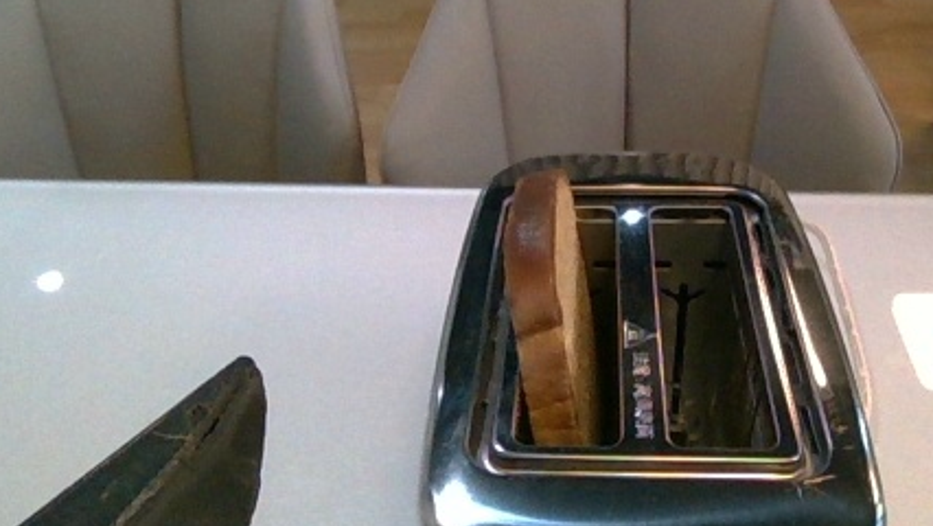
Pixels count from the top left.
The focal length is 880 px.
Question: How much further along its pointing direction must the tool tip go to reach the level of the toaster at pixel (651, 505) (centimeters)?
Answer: 11.1 centimeters

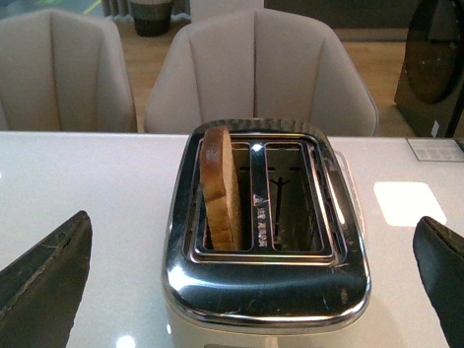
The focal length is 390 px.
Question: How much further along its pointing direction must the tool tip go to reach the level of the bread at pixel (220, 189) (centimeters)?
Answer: 17.4 centimeters

